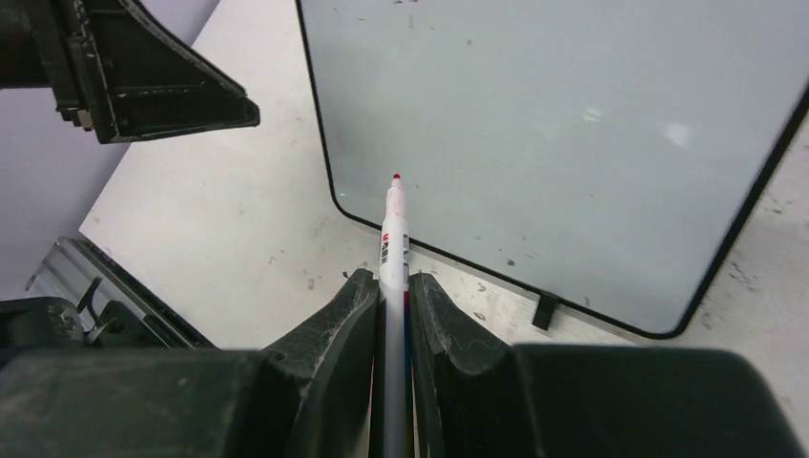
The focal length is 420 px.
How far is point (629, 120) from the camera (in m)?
0.21
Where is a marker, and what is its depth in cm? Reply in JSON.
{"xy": [391, 396], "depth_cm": 10.3}
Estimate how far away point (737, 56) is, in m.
0.18
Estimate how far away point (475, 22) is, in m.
0.24
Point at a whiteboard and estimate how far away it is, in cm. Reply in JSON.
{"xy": [574, 121], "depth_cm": 22.9}
